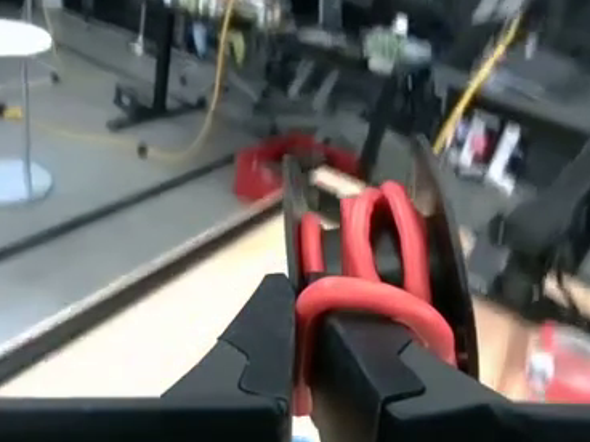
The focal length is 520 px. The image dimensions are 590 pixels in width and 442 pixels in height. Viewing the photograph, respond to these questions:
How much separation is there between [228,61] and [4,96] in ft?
5.123

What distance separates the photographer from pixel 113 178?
8.229 ft

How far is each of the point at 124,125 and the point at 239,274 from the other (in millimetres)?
2621

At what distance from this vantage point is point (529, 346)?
2.378 feet

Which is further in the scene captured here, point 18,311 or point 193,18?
point 193,18

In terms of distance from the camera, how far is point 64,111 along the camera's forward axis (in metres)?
3.089

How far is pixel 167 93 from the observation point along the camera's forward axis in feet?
10.879

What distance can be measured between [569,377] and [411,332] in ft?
2.083

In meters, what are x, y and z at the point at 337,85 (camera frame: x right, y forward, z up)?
(0.252, 3.204, 0.829)

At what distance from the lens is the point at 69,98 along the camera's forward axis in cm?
328.0

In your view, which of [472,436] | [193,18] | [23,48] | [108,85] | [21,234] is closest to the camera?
[472,436]

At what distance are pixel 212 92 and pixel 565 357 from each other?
136.64 inches

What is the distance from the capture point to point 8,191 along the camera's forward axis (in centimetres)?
219.6

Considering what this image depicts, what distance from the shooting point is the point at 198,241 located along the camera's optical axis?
2.423 feet

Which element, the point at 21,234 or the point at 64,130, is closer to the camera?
the point at 21,234

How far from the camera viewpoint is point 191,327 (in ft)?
1.985

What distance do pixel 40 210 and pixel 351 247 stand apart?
232.9 cm

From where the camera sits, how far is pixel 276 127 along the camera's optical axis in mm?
3447

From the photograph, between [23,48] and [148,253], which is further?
[148,253]

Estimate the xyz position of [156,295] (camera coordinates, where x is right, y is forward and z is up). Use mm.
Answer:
(-174, 636, -93)

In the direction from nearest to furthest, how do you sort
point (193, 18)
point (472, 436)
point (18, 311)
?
point (472, 436) → point (18, 311) → point (193, 18)

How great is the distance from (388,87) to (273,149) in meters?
0.738

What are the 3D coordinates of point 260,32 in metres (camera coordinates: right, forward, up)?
(-0.158, 2.307, 0.845)
